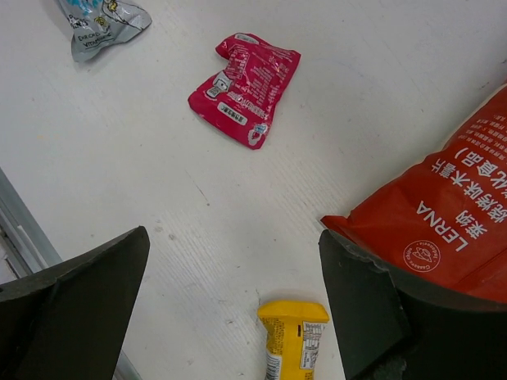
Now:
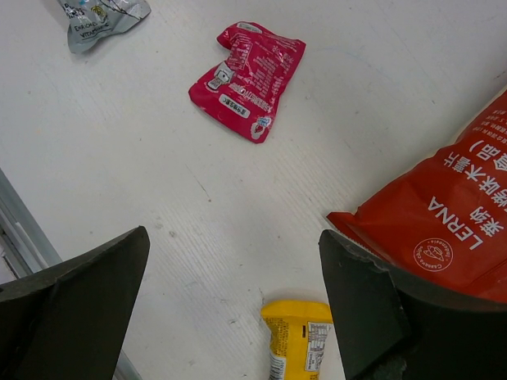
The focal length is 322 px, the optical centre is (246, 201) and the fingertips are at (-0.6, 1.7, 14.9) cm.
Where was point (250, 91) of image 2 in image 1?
[247, 99]
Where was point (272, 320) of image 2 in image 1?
[268, 320]
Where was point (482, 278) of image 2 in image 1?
[467, 278]
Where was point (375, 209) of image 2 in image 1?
[367, 212]
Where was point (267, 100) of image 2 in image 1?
[264, 108]
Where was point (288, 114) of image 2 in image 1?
[284, 121]
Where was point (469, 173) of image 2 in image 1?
[455, 178]
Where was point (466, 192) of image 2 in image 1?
[452, 197]
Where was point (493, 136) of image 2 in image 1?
[476, 144]
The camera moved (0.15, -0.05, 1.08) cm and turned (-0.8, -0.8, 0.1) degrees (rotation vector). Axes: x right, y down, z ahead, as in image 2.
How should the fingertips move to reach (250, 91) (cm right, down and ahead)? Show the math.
Same point in image 1: (247, 99)
Lens distortion: small
Corrected for the turn = (247, 99) rotated by (0.8, 0.8, -0.1) degrees = (251, 94)
Shift in y = 94 − 91 = 3 px, too small to triangulate
Estimated depth ≈ 28.2 cm
Right of the camera = (x − centre x) × depth / focal length = (250 − 246) × 28.2 / 322 = 0.4 cm
Down from the camera = (y − centre y) × depth / focal length = (91 − 201) × 28.2 / 322 = -9.6 cm
From the fingertips = (right, down, depth) − fingertips = (0.4, -9.6, 28.2) − (-0.6, 1.7, 14.9) = (1.0, -11.3, 13.3) cm
Between the fingers? no
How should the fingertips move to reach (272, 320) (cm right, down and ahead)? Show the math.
Same point in image 1: (268, 320)
Lens distortion: small
Corrected for the turn = (268, 320) rotated by (0.8, 0.8, -0.1) degrees = (273, 315)
Shift in y = 315 − 320 = -5 px, too small to triangulate
Estimated depth ≈ 27.3 cm
Right of the camera = (x − centre x) × depth / focal length = (272 − 246) × 27.3 / 322 = 2.2 cm
Down from the camera = (y − centre y) × depth / focal length = (320 − 201) × 27.3 / 322 = 10.1 cm
From the fingertips = (right, down, depth) − fingertips = (2.2, 10.1, 27.3) − (-0.6, 1.7, 14.9) = (2.8, 8.4, 12.4) cm
Between the fingers? no
